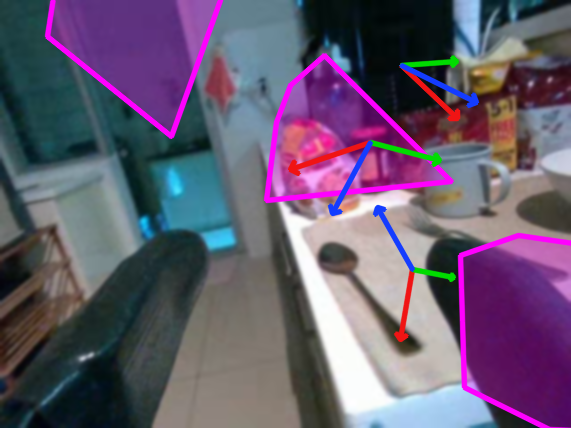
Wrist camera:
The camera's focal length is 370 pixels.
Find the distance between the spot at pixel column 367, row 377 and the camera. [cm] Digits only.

23.2

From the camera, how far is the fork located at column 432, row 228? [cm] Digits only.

42.7

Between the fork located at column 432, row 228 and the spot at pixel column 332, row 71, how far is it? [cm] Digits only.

32.9

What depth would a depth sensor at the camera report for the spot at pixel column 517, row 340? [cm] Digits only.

6.7

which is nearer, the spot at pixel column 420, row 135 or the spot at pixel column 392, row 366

spot at pixel column 392, row 366

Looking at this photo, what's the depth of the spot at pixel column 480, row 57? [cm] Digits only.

72.5

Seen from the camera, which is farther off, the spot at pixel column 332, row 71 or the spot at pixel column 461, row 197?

spot at pixel column 332, row 71

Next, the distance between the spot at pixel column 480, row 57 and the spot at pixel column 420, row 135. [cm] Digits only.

32.9

